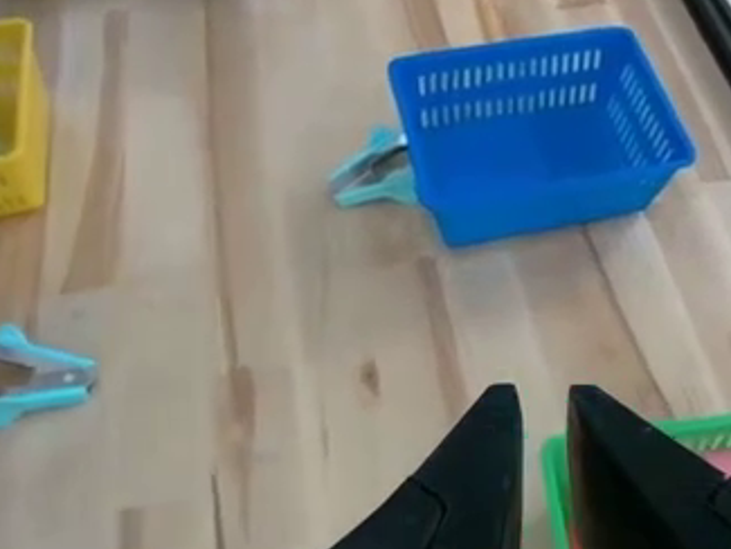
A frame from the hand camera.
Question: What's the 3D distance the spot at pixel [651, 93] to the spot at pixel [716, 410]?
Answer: 18.8 centimetres

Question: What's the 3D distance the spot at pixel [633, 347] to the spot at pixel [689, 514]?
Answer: 34.4 centimetres

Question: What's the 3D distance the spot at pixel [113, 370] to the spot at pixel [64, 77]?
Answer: 23.1 centimetres

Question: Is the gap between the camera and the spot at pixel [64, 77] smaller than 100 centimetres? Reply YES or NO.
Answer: YES

